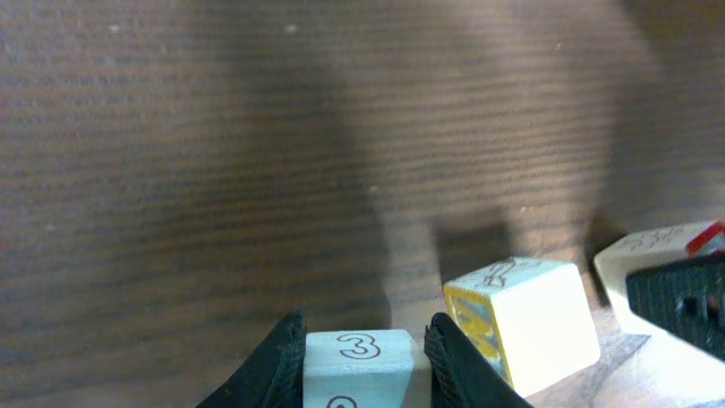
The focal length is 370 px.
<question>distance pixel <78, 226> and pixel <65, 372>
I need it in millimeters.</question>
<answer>39 mm</answer>
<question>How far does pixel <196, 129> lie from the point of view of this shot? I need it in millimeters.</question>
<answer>109 mm</answer>
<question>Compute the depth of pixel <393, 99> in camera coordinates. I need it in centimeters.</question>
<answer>12.8 cm</answer>
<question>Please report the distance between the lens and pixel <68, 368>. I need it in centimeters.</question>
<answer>9.7 cm</answer>
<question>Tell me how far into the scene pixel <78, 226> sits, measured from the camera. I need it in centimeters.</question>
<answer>9.9 cm</answer>
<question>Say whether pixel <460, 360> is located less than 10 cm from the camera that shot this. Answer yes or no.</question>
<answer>Yes</answer>
